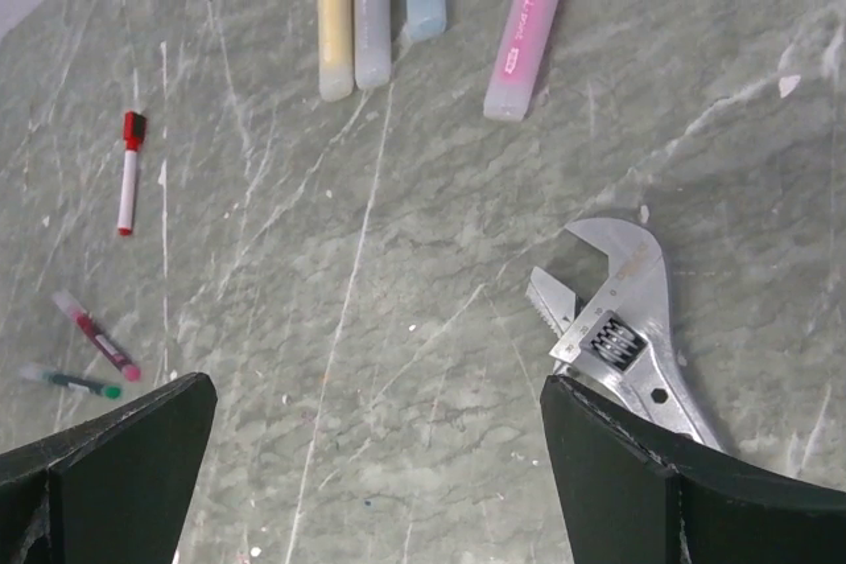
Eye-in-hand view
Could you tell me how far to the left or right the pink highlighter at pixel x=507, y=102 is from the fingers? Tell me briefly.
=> 0.06 m to the right, roughly.
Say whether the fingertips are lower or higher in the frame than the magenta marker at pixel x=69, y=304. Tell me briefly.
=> The fingertips are lower in the frame.
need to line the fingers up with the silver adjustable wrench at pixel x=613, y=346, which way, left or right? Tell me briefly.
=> Right for the silver adjustable wrench at pixel x=613, y=346.
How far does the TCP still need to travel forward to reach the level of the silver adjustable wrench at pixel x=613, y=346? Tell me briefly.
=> 0.07 m in the pointing direction.
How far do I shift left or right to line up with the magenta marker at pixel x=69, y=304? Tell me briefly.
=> Should be 0.28 m to the left.
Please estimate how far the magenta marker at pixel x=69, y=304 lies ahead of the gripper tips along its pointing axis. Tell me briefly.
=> 0.24 m.
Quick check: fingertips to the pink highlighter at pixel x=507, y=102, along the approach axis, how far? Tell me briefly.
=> About 0.19 m, forward only.
